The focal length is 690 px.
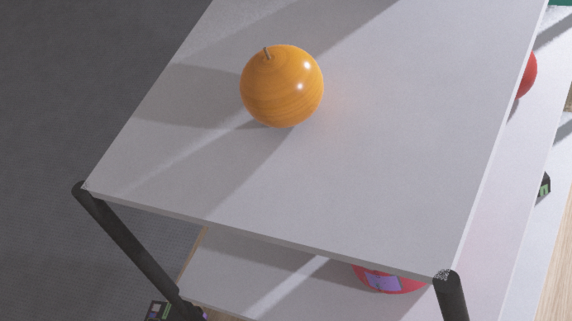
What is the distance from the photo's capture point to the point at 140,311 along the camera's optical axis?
81.90 inches

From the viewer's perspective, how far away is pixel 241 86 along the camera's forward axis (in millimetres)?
501

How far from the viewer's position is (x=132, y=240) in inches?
23.83

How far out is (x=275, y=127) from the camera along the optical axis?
50.9cm

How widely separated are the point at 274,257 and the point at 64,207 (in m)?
1.958

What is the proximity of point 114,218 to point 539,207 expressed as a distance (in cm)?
50.1

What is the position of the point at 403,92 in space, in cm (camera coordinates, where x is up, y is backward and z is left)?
(5.1, -51.1, -8.7)

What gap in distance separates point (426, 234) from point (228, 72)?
0.240 m

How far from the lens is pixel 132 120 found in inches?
23.02

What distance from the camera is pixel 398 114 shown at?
49.9cm

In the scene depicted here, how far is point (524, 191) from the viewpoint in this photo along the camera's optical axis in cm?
63.2

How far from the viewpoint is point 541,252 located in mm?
781

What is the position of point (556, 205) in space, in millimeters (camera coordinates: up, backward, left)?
(-52, -812, -316)

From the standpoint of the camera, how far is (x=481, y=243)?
0.613m

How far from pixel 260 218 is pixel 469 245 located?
229 millimetres

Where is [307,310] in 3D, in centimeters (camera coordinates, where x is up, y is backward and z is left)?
(-13.5, -62.3, -1.9)
